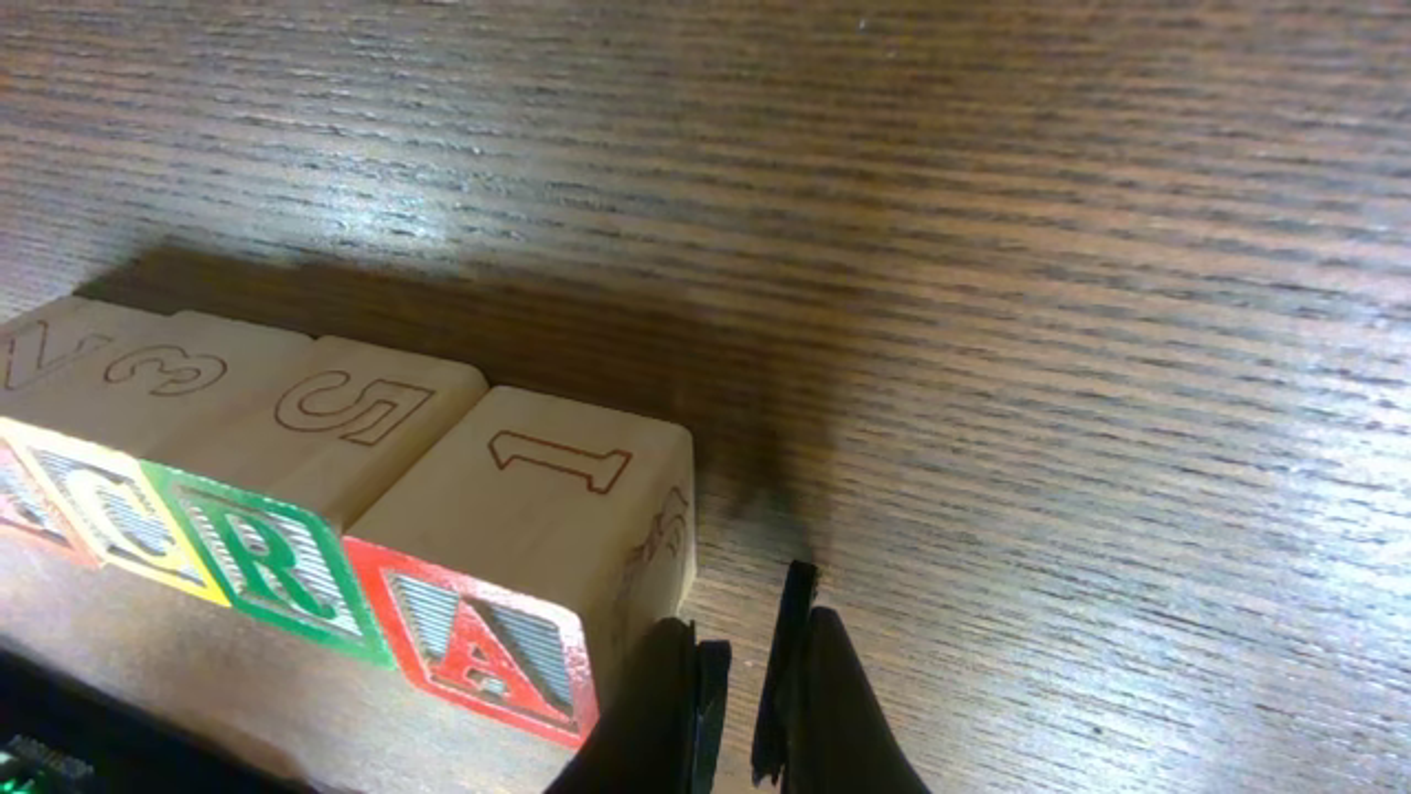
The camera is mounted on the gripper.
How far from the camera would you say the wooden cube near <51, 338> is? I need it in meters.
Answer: 0.109 meters.
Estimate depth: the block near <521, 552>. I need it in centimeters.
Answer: 7.7 centimeters.
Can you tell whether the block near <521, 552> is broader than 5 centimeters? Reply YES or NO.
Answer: NO.
